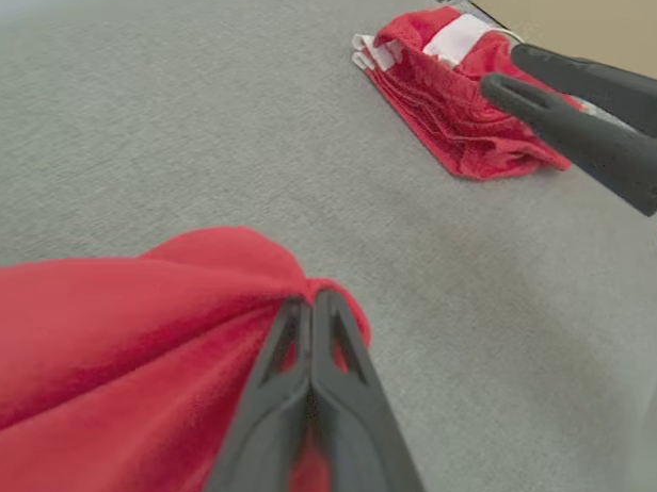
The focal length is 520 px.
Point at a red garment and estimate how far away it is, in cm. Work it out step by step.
Position in the image: (483, 143)
Edges: (402, 16), (532, 170)
Apparent span = sqrt((532 - 402)^2 + (170 - 16)^2) = 202 px
Actual span ≈ 15.0 cm
Distance from the camera = focal length * actual span / apparent span = 520 * 15.0 / 202 = 38.6 cm
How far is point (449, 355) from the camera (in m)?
0.28
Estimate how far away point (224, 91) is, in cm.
33.7
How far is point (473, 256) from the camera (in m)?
0.33
